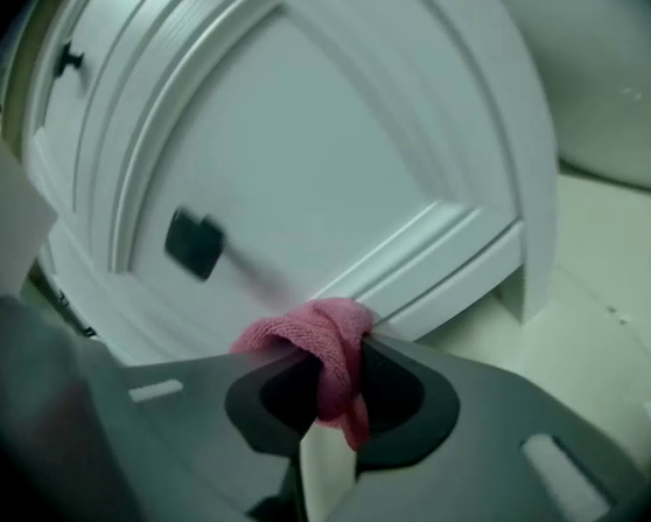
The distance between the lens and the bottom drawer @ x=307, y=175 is 7.9 cm.
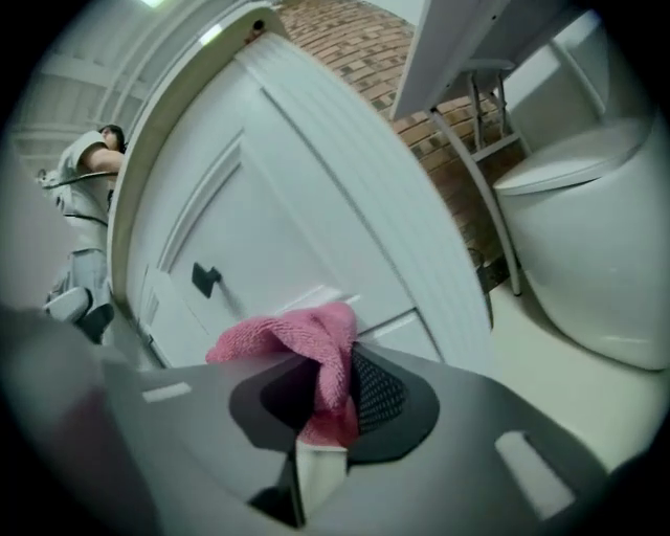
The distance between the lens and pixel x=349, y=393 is 9.2 cm.
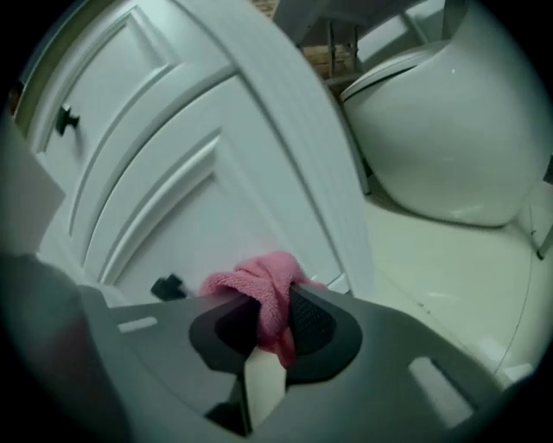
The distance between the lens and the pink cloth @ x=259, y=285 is 8.8 cm.
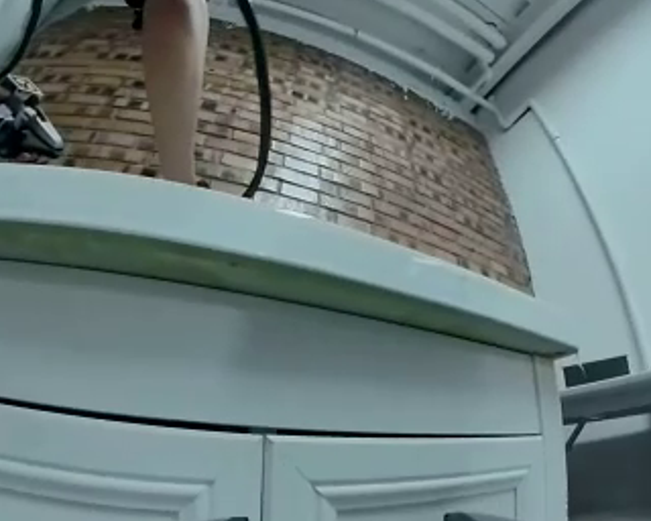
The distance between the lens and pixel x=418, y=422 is 20.6 cm.
